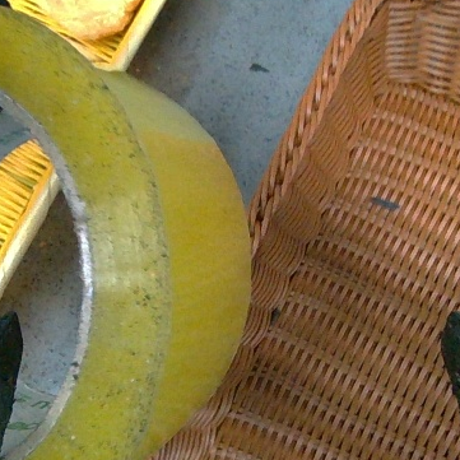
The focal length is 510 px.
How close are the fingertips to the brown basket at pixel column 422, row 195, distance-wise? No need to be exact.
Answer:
approx. 24 centimeters
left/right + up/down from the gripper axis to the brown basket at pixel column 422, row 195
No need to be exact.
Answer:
right by 13 centimeters; down by 7 centimeters
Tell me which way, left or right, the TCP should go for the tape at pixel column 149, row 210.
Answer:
left
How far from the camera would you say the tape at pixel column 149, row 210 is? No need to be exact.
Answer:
approx. 8 centimeters
